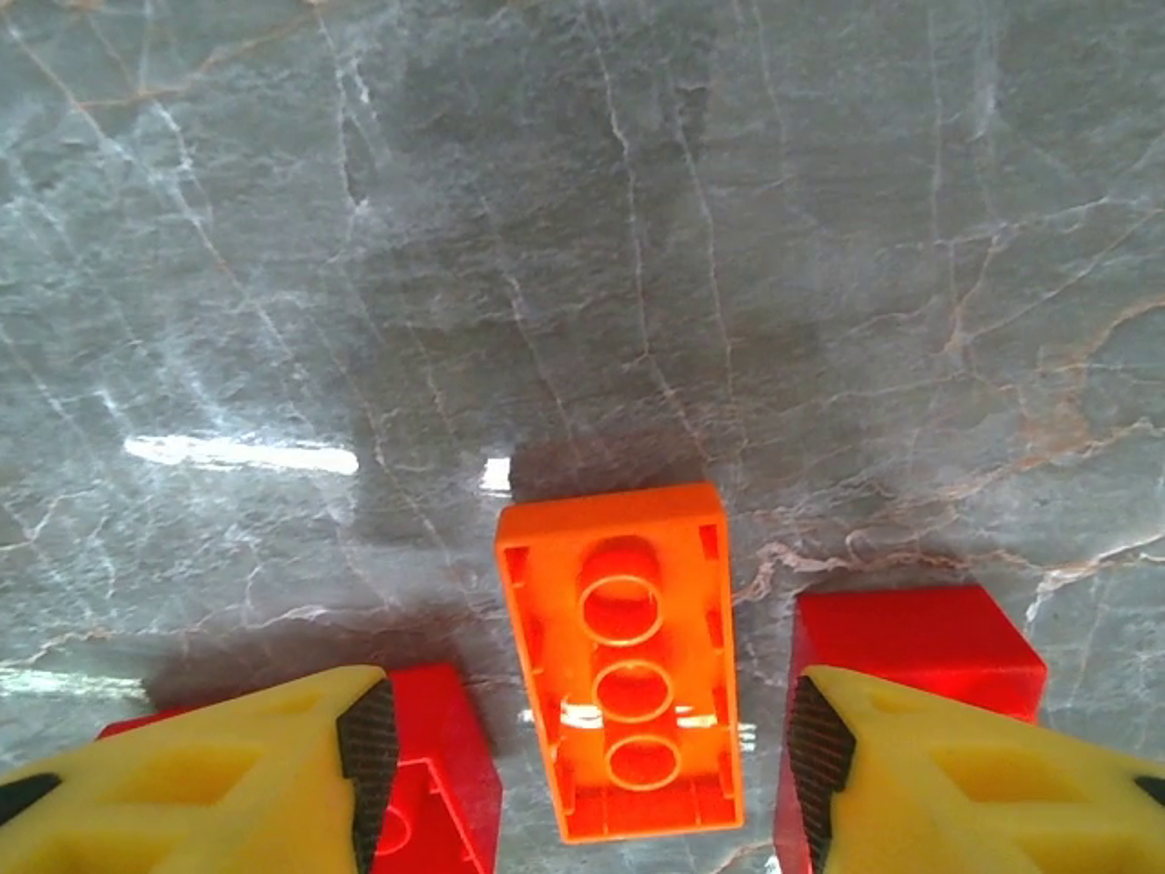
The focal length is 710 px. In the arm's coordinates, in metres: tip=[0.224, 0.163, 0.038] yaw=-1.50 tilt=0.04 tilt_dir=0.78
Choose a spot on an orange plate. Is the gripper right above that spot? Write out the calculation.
Orange plate: at (616, 587)
Going straight down, the gripper lands at: (594, 633)
Offset right in the image ≈ 0.003 m
Offset up in the image ≈ 0.006 m
Image right, in the arm's axes = (cos(yaw), sin(yaw)) = (cos(-1.50), sin(-1.50)) = (0.071, -0.997)
Image up, in the arm's axes = (-sin(yaw), cos(yaw)) = (0.997, 0.071)
Move = offset right · image right + offset up · image up = 0.003 · (0.071, -0.997) + 0.006 · (0.997, 0.071) = (0.006, -0.003) m
Goal = tip + move = (0.224, 0.163) + (0.006, -0.003) = (0.230, 0.160) m
Distance to move = √(0.006² + (-0.003)²) = 0.007 m
Lined up (within 0.02 m)? 0.007 < 0.02, so yes
